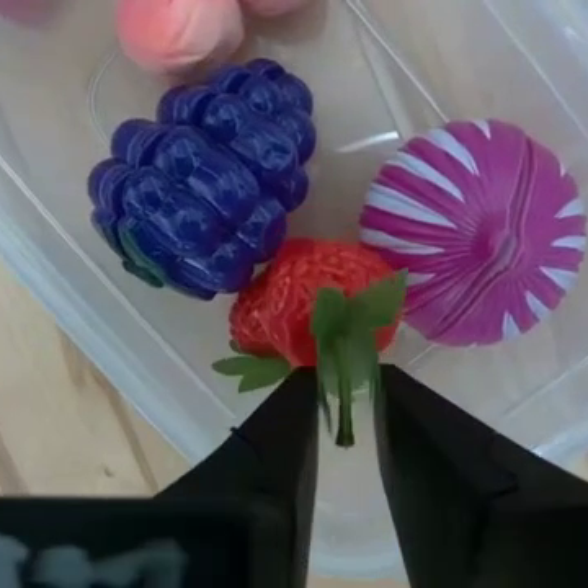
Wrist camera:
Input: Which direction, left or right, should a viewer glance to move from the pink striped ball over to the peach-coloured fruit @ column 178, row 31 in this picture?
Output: Left.
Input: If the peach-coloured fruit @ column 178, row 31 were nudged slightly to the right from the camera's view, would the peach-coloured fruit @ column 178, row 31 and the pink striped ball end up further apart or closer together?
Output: Closer together.
